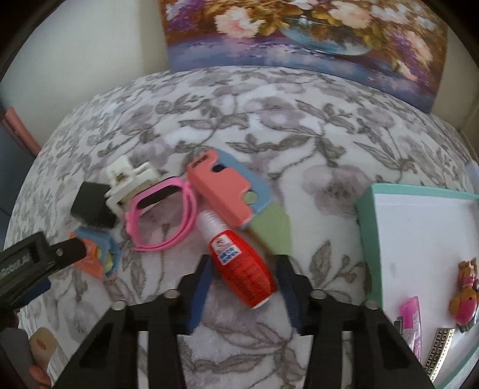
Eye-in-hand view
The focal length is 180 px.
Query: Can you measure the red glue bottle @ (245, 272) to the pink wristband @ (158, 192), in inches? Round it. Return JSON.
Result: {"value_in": 3}
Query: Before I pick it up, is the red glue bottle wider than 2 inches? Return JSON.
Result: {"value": false}
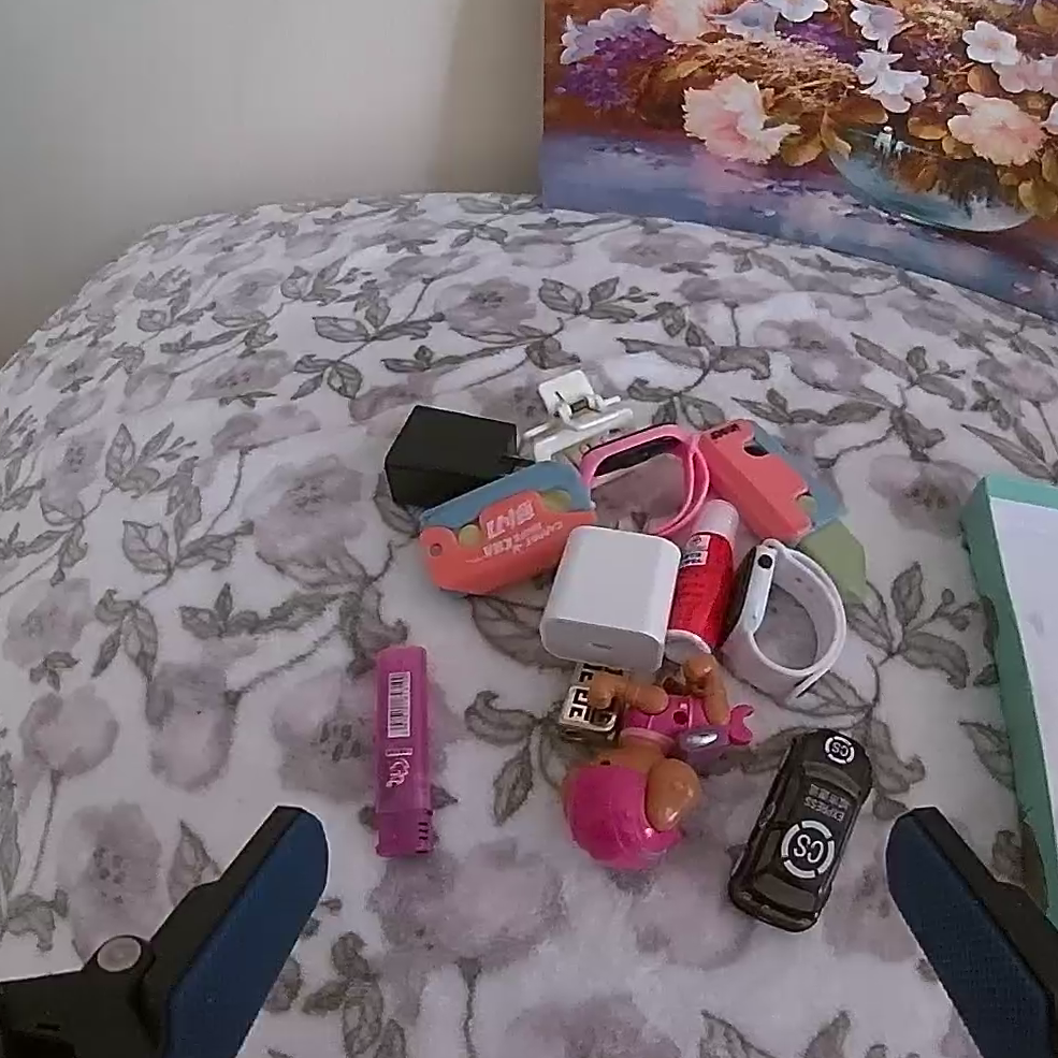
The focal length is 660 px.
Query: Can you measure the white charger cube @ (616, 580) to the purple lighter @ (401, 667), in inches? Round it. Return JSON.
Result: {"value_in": 3}
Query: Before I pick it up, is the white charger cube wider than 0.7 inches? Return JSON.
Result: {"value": true}
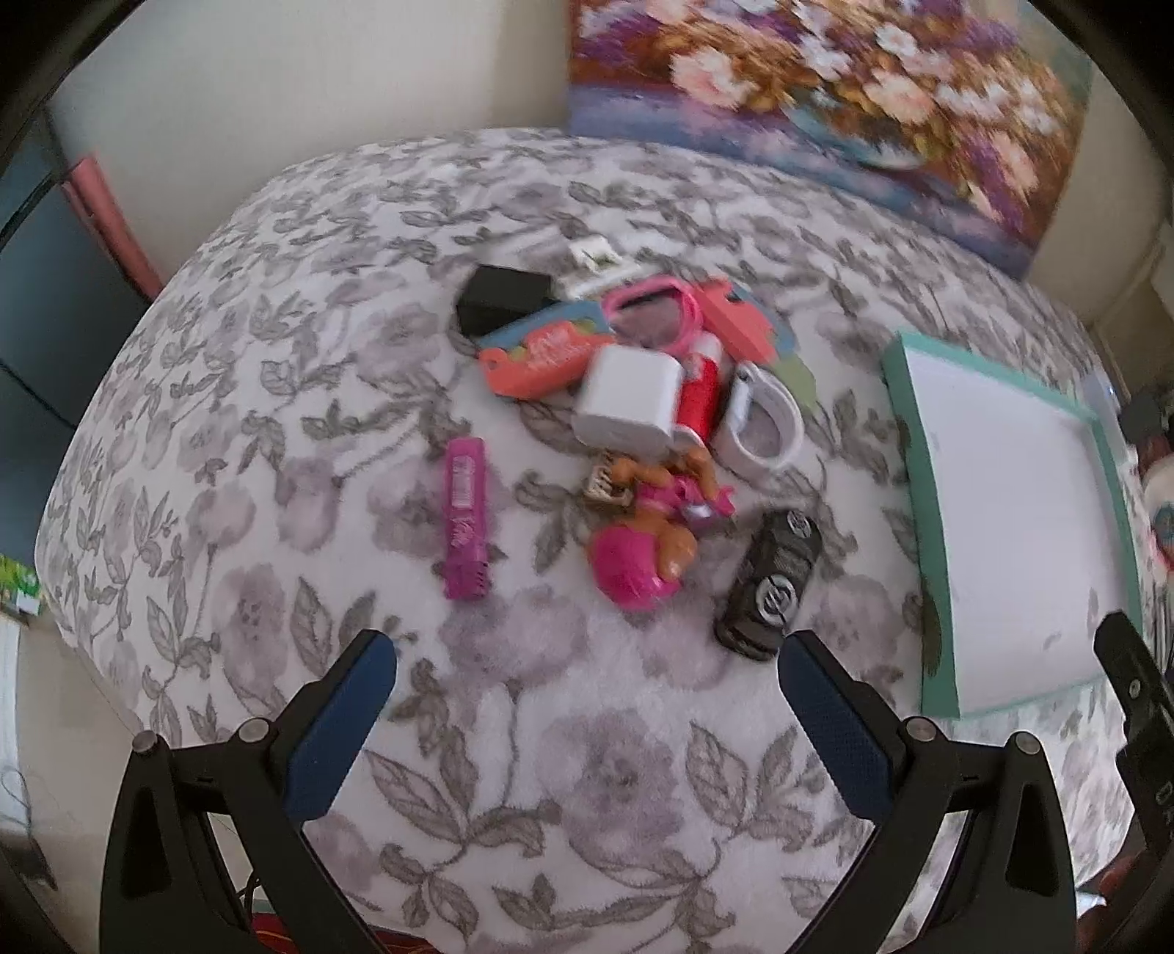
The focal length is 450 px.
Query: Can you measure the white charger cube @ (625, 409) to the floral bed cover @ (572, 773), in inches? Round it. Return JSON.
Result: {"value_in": 6}
